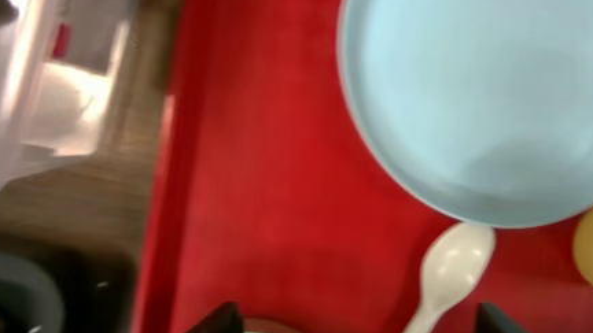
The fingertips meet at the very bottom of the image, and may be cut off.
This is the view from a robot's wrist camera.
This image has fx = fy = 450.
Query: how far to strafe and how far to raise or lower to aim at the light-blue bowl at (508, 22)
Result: Right 8cm; up 4cm.
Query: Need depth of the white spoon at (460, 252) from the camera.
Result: ~24cm.
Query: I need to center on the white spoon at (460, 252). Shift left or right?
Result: Right.
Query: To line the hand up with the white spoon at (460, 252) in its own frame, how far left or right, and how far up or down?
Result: Right 5cm; down 8cm.
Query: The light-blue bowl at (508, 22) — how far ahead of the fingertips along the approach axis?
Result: ~18cm.
